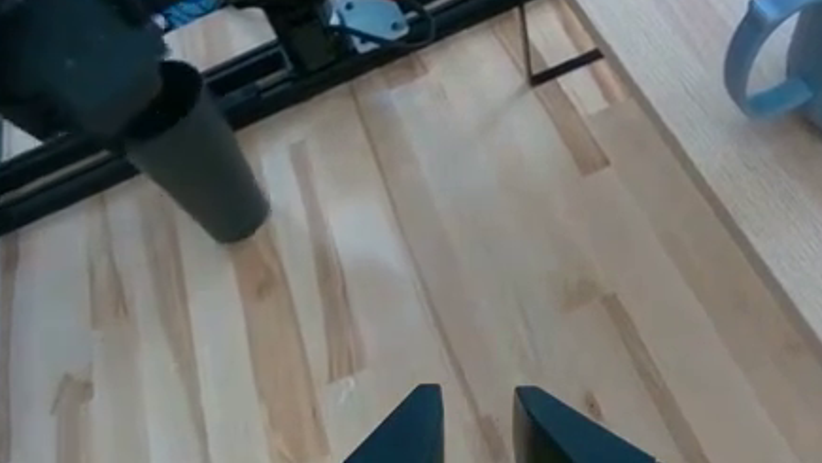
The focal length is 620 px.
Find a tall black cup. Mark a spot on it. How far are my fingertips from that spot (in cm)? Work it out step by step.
Where the fingertips would meet: pixel (492, 413), depth ≈ 10.9 cm
Tall black cup: pixel (178, 138), depth ≈ 40.7 cm
Ahead = object depth - fingertip depth = 40.7 - 10.9 = 29.8 cm
Right of the fingertips ≈ -18.0 cm
Down from the fingertips ≈ -13.2 cm
Total distance = √(ahead² + right² + down²) = √(29.8² + (-18.0)² + (-13.2)²) = 37.2 cm
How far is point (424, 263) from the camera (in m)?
0.467
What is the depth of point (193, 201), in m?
0.456
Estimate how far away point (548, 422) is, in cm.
9.0
